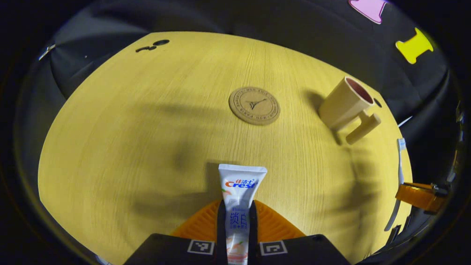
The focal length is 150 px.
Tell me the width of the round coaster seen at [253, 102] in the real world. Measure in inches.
3.6 inches
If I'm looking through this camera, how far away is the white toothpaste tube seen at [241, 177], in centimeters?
14.1 centimeters
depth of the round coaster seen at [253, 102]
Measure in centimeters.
25.4 centimeters
